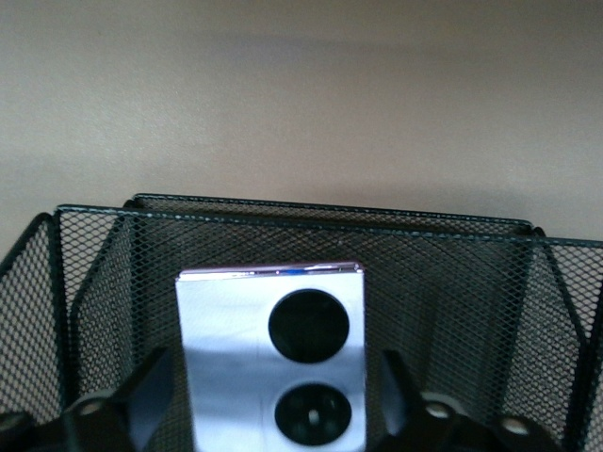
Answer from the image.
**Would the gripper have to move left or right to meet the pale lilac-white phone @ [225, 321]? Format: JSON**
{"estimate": "left"}

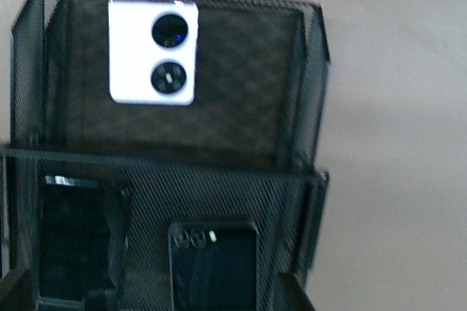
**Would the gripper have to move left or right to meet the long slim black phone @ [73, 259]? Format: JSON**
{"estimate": "left"}

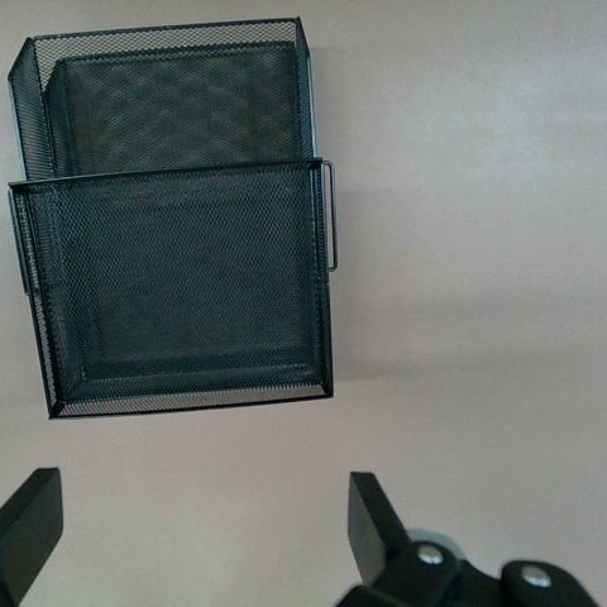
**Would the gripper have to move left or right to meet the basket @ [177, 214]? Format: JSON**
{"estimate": "left"}

